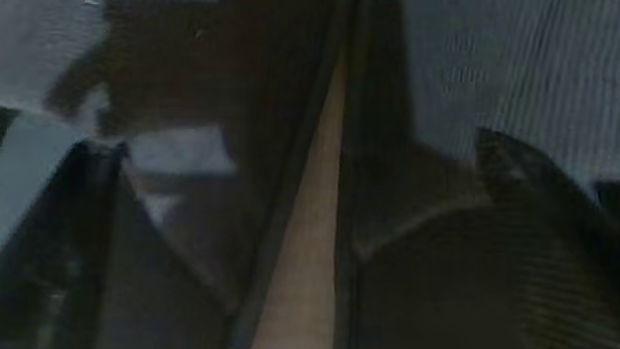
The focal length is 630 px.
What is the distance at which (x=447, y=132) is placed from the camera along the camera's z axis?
9.7 centimetres

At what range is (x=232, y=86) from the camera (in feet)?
0.325

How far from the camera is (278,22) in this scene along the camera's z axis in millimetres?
108

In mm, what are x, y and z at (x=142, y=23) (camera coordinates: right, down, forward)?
(-24, -22, 89)

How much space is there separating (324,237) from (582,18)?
85 millimetres

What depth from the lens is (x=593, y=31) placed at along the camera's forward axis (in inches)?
3.86

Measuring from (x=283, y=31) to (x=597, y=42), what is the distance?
0.049m

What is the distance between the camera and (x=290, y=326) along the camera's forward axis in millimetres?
171

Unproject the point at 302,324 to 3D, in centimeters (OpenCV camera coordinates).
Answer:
(-0.2, 4.0, 17.1)

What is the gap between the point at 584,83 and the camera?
94 millimetres

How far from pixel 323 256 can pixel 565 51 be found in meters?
0.088

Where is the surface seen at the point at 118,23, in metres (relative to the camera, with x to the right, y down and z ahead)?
(-0.027, -0.021, 0.087)

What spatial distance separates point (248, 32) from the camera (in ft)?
0.335

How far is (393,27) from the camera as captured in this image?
110 mm

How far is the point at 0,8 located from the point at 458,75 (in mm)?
68

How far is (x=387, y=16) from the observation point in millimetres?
112
